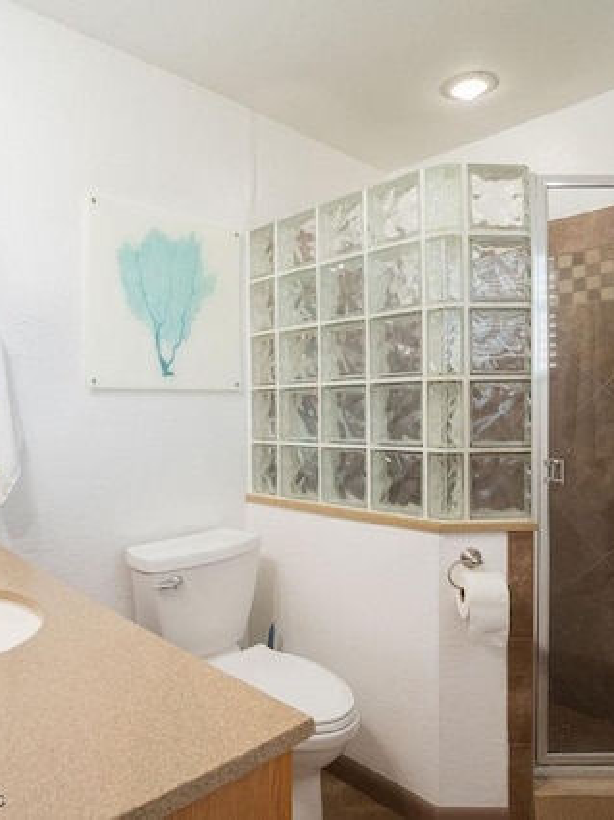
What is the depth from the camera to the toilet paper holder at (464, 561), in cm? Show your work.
Opposite edges: (479, 549), (449, 584)
Real span across the line of sight ≈ 12.7 cm
Span in pixels = √((479 − 449)² + (584 − 549)²) = 46 px
Focal length ≈ 550 px
Distance from the camera = focal length × real span / span in pixels = 550 × 12.7 / 46 = 151.8 cm
